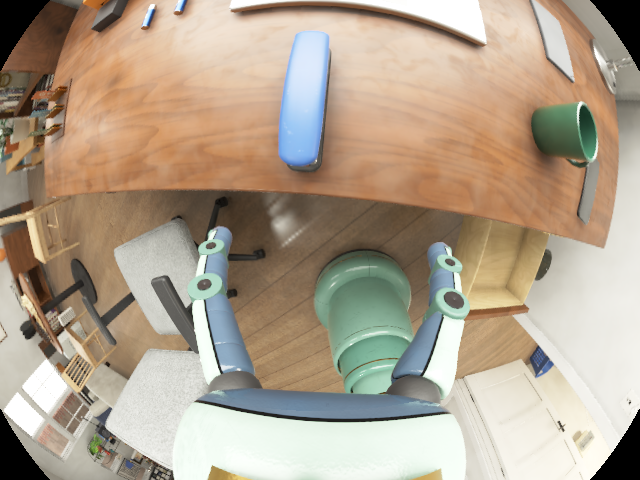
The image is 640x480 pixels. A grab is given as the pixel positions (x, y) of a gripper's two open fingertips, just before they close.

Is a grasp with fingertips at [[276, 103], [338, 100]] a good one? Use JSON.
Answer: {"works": true}

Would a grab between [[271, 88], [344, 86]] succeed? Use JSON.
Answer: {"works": true}

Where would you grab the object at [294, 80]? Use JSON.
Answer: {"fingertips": [[276, 94], [338, 97]]}

